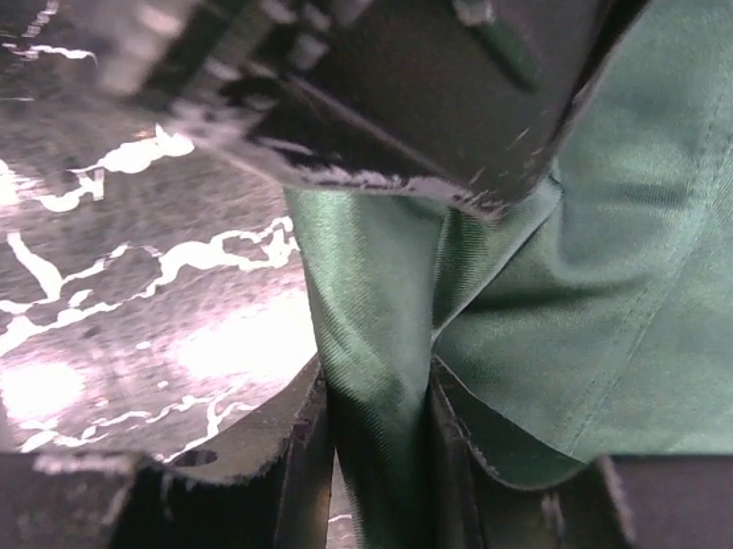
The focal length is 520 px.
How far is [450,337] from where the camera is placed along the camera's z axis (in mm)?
146

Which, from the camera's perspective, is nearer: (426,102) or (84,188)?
(426,102)

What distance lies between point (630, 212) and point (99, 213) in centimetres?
15.4

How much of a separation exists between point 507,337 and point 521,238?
0.097ft

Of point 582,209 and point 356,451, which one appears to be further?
point 582,209

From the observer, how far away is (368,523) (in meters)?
0.12

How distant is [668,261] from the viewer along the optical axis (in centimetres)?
14.1

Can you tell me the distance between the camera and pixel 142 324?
0.16 m

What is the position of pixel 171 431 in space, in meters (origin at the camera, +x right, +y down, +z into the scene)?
(-0.063, 0.051, 0.165)

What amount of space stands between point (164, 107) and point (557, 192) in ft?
0.38

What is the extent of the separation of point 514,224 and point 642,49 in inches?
2.23

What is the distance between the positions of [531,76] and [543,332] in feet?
0.30

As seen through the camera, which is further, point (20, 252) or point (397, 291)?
point (20, 252)

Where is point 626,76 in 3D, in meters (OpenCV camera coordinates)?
(0.068, -0.052, 0.135)

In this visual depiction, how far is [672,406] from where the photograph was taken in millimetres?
147

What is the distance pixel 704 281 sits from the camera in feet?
0.47

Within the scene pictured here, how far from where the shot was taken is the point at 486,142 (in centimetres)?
7.4

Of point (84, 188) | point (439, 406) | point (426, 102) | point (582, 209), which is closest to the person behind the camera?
point (426, 102)

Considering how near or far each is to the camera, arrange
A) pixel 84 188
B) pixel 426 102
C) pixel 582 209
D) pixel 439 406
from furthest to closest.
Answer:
pixel 84 188, pixel 582 209, pixel 439 406, pixel 426 102

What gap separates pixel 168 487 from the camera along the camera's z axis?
4.0 cm

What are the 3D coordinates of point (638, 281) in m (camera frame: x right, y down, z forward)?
(0.076, 0.002, 0.141)

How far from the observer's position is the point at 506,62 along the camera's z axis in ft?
0.20

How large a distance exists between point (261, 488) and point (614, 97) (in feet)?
0.43
